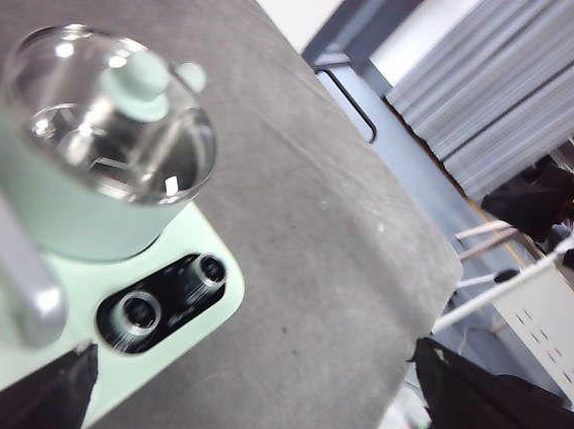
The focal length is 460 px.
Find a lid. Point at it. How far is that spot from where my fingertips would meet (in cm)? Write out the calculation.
Where the fingertips would meet: at (260, 354), depth ≈ 12.3 cm
Lid: at (114, 116), depth ≈ 32.4 cm
Ahead = object depth − fingertip depth = 32.4 − 12.3 = 20.1 cm
Right of the fingertips ≈ -10.0 cm
Down from the fingertips ≈ -11.9 cm
Straight-line distance = √(ahead² + right² + down²) = √(20.1² + (-10.0)² + (-11.9)²) = 25.4 cm
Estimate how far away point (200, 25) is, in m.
0.77
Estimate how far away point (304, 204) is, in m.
0.68
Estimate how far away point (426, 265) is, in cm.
80.2
